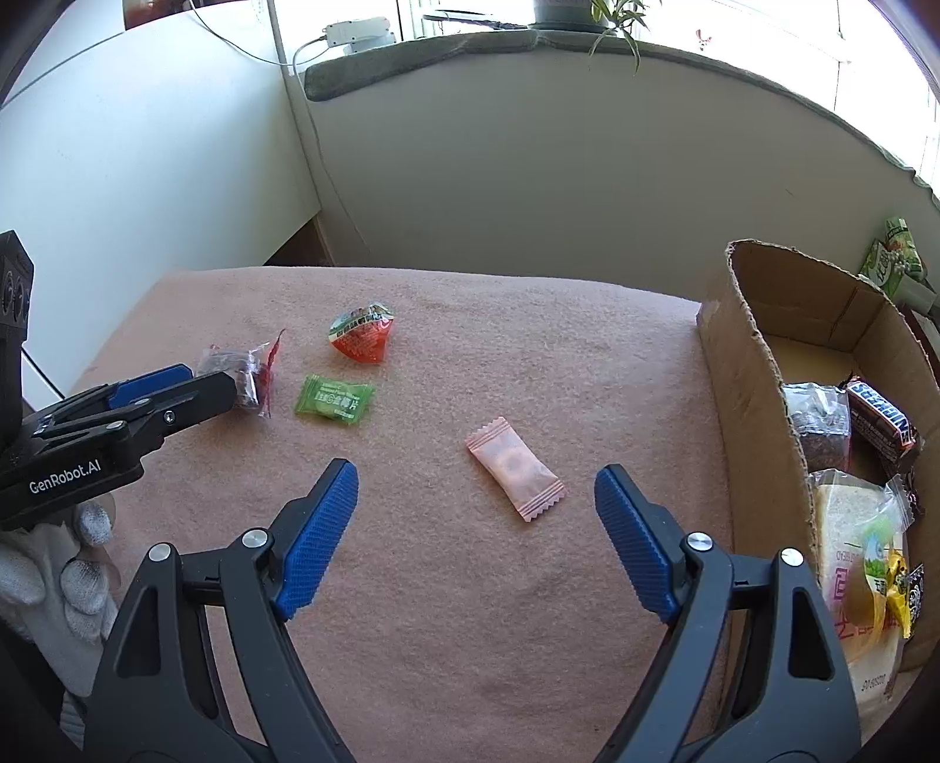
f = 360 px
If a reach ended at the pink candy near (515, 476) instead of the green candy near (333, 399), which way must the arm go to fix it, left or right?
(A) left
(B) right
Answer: A
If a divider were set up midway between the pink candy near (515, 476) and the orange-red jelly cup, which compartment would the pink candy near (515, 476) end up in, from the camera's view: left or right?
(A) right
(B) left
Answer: A
